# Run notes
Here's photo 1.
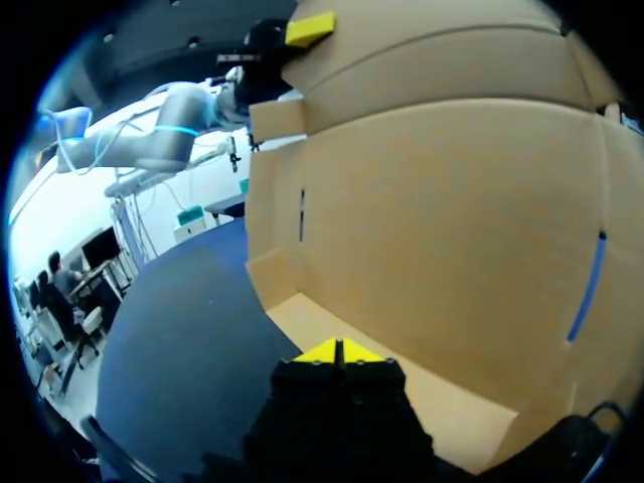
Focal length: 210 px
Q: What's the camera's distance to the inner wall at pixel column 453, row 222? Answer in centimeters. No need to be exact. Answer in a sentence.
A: The inner wall at pixel column 453, row 222 sits about 8 cm away.
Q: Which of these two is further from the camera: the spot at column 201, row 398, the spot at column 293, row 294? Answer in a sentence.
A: It's the spot at column 293, row 294.
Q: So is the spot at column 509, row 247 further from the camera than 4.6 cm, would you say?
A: yep
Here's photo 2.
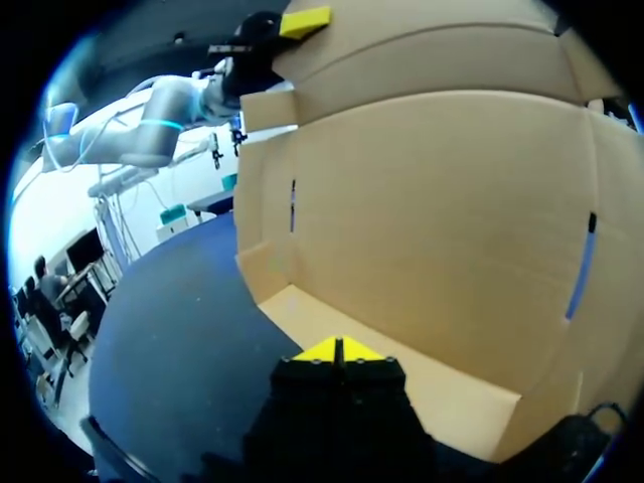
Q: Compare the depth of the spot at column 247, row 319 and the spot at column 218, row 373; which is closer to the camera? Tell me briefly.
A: the spot at column 218, row 373
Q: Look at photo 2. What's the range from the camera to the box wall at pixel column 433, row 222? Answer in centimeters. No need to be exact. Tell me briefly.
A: 9 cm or so.
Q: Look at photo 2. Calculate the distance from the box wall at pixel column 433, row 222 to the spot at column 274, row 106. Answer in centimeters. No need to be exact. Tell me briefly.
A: Just about 16 cm.
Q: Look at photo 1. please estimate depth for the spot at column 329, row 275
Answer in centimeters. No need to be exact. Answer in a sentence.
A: Its depth is about 15 cm.
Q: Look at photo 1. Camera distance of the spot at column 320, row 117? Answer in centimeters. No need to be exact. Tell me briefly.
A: Roughly 13 cm.
